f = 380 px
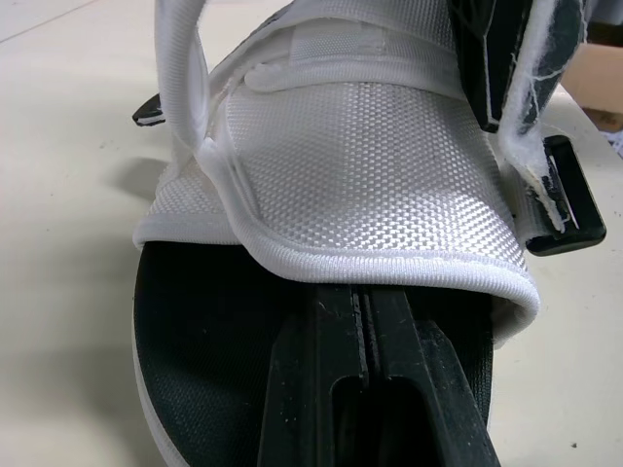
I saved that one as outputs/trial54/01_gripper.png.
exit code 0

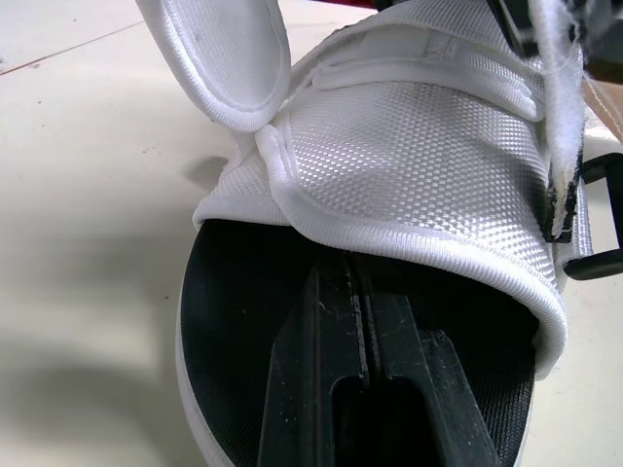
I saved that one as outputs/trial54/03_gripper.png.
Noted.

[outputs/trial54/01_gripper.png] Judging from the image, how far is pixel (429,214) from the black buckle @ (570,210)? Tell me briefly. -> The direct distance between pixel (429,214) and the black buckle @ (570,210) works out to 3.5 centimetres.
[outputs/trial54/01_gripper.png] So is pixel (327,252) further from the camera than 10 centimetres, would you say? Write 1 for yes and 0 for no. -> 0
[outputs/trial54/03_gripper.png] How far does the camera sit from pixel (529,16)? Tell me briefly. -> Pixel (529,16) lies at roughly 7.4 centimetres from the camera.
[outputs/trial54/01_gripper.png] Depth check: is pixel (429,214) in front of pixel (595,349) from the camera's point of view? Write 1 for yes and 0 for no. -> 1
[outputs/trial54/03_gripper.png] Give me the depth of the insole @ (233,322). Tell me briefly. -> The depth of the insole @ (233,322) is 9.5 centimetres.
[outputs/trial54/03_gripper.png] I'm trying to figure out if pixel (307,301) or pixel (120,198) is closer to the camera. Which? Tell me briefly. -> Comparing pixel (307,301) with pixel (120,198), the nearer to the camera is pixel (307,301).
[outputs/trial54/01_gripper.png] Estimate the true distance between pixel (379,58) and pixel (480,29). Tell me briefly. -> The actual distance between pixel (379,58) and pixel (480,29) is close to 2.3 centimetres.
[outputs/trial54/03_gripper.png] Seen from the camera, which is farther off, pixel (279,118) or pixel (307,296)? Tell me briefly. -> Between pixel (279,118) and pixel (307,296), the greater distance from the camera belongs to pixel (279,118).
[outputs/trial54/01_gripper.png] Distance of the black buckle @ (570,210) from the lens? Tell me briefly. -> The distance from the camera to the black buckle @ (570,210) is 8.5 centimetres.
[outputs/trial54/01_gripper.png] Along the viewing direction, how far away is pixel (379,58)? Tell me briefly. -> Relative to the camera, pixel (379,58) sits at a depth of 9.5 centimetres.
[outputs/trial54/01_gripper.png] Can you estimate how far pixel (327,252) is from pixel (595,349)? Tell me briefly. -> A string stretched from pixel (595,349) to pixel (327,252) would measure 10.2 centimetres.
